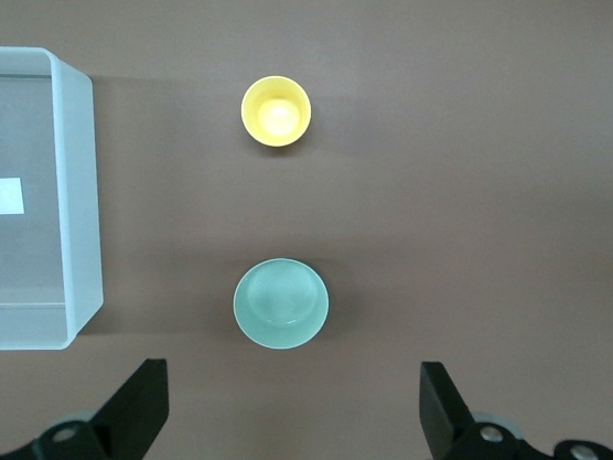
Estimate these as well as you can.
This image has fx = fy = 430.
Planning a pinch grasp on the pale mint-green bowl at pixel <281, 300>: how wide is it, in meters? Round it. 0.12 meters
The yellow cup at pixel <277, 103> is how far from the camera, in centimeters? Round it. 55 centimeters
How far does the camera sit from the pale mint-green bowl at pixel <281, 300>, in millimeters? 587 millimeters
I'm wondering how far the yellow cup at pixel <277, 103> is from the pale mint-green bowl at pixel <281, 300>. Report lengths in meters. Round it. 0.26 meters
